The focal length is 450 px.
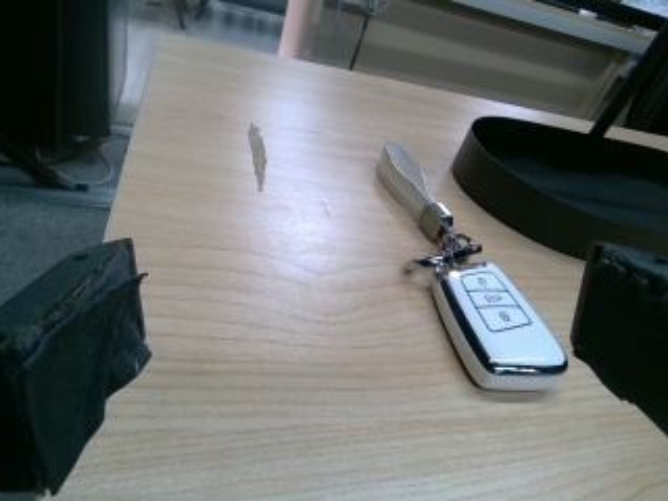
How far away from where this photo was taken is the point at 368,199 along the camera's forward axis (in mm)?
272

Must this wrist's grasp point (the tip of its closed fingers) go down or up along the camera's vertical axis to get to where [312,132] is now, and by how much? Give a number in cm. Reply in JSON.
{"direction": "up", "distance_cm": 8.8}

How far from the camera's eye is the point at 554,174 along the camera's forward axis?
1.292 feet

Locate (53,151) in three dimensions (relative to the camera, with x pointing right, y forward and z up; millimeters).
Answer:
(-761, 1183, 269)

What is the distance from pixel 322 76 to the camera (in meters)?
0.46

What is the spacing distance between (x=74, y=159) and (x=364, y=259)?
1.40m

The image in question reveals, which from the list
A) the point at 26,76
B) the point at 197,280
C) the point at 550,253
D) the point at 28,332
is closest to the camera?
the point at 28,332

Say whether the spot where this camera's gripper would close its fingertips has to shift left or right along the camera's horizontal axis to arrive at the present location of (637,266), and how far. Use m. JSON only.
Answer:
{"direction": "right", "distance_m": 0.047}

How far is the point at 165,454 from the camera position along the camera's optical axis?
0.12 metres

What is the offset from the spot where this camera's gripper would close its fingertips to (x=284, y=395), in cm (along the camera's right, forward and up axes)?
(-2.0, 3.5, -4.5)

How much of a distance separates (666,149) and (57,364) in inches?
30.01

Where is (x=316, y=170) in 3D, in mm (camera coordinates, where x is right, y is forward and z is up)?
(-11, 284, 50)

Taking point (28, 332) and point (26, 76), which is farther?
point (26, 76)

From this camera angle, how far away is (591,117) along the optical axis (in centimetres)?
180.6

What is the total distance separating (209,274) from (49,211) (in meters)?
1.17

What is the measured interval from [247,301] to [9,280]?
999 mm

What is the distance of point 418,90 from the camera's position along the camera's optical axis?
518mm

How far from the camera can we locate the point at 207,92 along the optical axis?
33.8cm

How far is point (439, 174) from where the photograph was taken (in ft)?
1.10

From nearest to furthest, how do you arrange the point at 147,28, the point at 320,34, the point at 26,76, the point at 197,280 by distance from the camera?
1. the point at 197,280
2. the point at 26,76
3. the point at 320,34
4. the point at 147,28

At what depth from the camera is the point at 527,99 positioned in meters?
1.73

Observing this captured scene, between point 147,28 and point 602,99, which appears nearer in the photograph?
point 602,99

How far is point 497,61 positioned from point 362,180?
1.57 metres

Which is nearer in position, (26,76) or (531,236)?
(531,236)

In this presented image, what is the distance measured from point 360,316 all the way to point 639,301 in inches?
4.66

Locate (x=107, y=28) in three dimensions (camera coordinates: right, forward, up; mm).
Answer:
(-607, 1176, 595)

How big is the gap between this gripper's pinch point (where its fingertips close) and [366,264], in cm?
10.7
